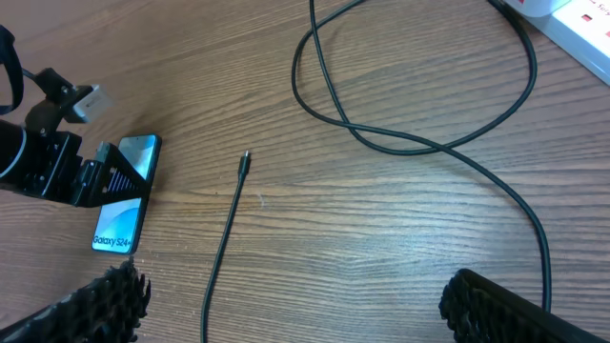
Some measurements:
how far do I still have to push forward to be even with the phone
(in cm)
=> 26.0 cm
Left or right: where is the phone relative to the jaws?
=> left
